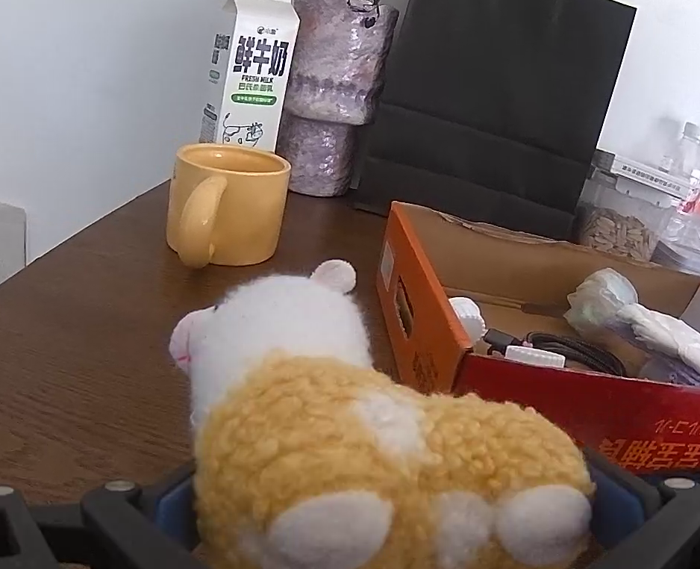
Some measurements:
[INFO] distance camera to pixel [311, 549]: 9.0 cm
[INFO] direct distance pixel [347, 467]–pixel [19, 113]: 92.7 cm
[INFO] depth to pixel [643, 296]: 47.7 cm
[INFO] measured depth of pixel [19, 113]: 77.1 cm
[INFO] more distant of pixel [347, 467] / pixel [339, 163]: pixel [339, 163]
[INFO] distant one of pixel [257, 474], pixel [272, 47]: pixel [272, 47]
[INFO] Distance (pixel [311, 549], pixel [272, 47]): 55.3 cm
